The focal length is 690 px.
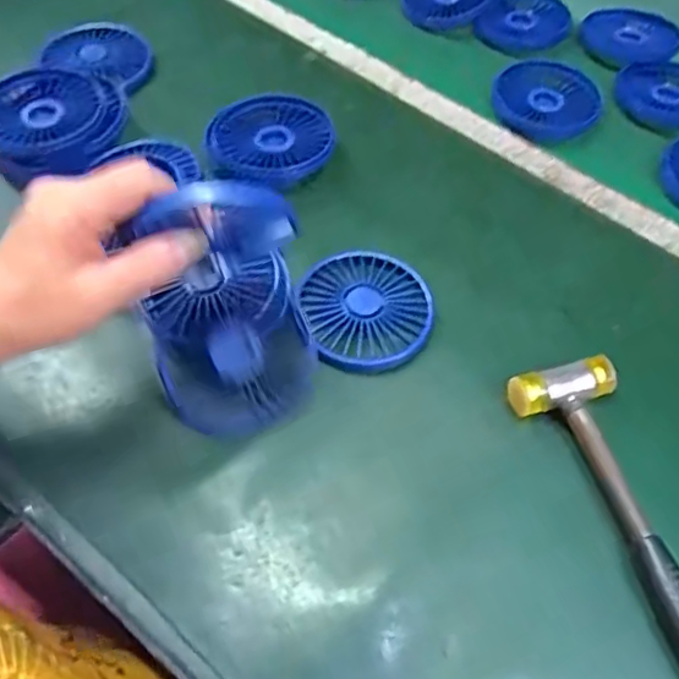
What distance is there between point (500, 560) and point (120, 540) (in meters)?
0.207

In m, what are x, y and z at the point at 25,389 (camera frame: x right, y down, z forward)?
(-0.193, 0.031, 0.427)

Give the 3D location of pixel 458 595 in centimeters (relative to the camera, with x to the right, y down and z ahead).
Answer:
(6.3, 13.6, 36.4)

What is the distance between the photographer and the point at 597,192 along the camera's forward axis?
520 millimetres

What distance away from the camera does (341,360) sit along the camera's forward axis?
1.379ft

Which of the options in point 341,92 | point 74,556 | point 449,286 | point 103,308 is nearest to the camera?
point 103,308

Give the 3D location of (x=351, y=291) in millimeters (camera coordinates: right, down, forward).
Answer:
(8, -30, 440)

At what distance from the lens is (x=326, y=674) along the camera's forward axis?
1.109ft

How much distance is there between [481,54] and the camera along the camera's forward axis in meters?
0.616

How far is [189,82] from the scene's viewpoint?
1.963ft

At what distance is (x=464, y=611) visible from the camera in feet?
1.183

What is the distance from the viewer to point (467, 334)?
0.444 metres

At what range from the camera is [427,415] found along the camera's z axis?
0.409 metres

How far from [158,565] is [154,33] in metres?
0.451

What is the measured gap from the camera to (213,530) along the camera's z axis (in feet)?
1.204

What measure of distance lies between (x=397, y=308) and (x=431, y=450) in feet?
0.312

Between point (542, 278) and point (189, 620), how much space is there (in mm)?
308

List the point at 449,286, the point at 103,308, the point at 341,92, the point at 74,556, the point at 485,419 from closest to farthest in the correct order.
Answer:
1. the point at 103,308
2. the point at 74,556
3. the point at 485,419
4. the point at 449,286
5. the point at 341,92

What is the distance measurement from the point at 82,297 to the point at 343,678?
22.3cm

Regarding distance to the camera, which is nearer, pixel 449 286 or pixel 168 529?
pixel 168 529

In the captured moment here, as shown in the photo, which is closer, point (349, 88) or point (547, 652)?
point (547, 652)

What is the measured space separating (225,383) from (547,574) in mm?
211

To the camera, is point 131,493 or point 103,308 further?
point 131,493
